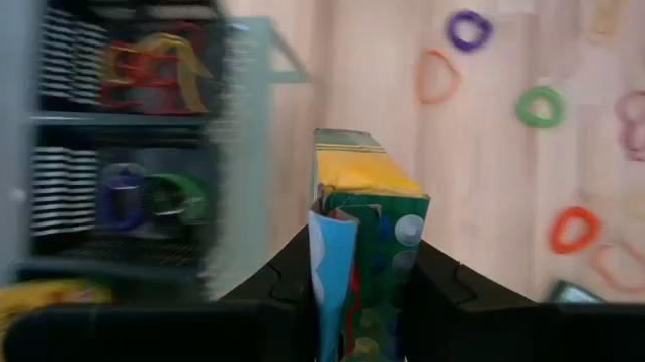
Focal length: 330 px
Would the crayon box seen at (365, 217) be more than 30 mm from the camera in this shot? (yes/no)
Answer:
yes
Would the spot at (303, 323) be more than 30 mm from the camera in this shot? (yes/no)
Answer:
yes
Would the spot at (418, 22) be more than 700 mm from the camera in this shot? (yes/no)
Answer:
no
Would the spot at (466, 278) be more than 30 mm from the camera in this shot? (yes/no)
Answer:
yes
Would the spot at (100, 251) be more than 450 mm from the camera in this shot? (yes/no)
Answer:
no
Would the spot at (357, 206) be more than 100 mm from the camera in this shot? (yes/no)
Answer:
no
